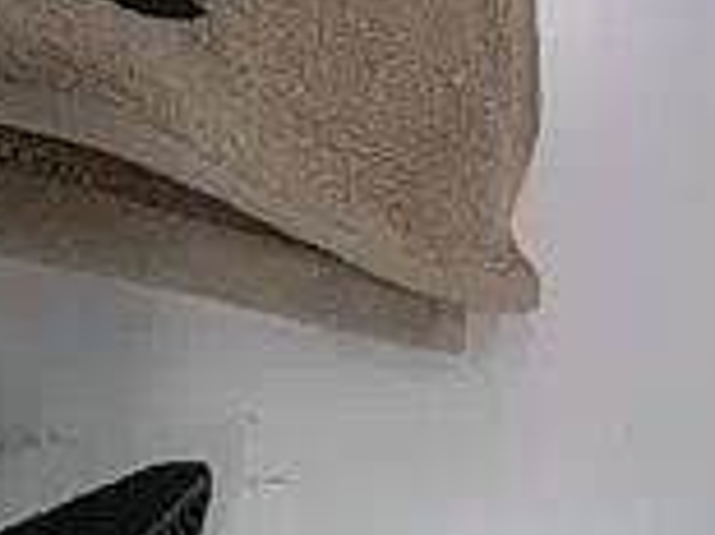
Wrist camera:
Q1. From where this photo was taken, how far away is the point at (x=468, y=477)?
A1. ~0.262 m

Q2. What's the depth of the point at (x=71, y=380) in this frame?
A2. ~0.220 m

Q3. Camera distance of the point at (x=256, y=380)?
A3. ~0.239 m

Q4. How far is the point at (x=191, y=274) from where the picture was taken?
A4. ~0.232 m

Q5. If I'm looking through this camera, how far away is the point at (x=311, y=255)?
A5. ~0.247 m

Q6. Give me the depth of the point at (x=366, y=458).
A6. ~0.249 m

